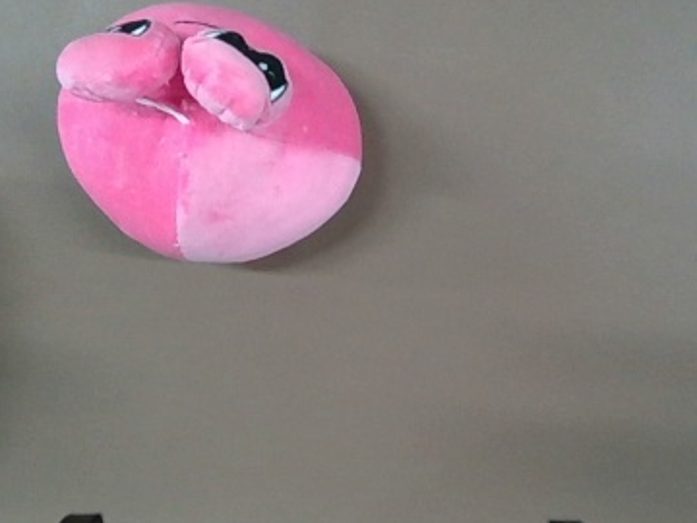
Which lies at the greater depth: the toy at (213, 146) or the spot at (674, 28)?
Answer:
The spot at (674, 28)
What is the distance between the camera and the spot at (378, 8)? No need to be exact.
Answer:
21 in
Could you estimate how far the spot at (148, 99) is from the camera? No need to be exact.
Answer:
16 in
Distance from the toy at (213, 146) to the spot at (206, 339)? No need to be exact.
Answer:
8 in
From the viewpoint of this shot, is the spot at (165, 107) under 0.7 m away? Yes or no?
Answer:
Yes
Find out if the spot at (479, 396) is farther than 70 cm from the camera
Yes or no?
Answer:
No
